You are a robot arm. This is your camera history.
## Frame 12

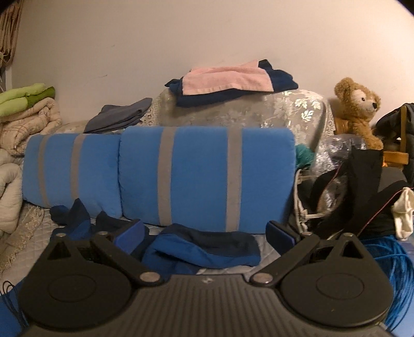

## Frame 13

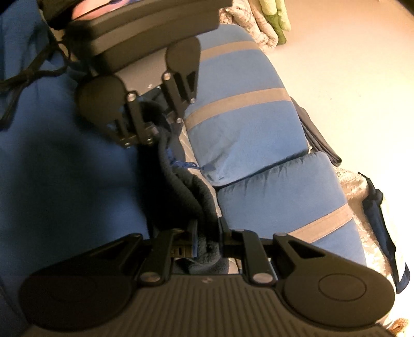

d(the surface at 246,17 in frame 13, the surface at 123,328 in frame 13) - 99.4 cm
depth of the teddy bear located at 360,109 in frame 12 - 57.2 cm
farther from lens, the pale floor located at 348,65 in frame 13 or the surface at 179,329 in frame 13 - the pale floor located at 348,65 in frame 13
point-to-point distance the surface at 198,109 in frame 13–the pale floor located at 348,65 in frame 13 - 84.0 cm
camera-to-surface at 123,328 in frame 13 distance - 3.3 cm
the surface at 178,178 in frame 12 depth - 59.9 cm
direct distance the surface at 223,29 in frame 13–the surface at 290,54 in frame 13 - 47.1 cm
